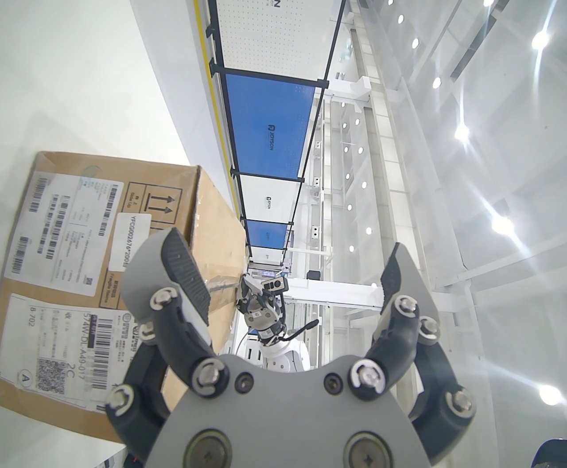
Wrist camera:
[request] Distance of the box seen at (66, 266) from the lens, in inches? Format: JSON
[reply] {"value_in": 6.6}
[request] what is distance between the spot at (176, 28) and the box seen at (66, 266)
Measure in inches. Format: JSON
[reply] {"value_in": 76.8}
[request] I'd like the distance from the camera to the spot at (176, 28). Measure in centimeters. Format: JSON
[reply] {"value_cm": 134.5}
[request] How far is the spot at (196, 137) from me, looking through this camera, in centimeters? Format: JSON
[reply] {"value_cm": 194.8}
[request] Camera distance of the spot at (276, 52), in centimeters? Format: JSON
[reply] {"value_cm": 181.3}
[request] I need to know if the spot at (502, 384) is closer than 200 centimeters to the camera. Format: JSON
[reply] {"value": false}
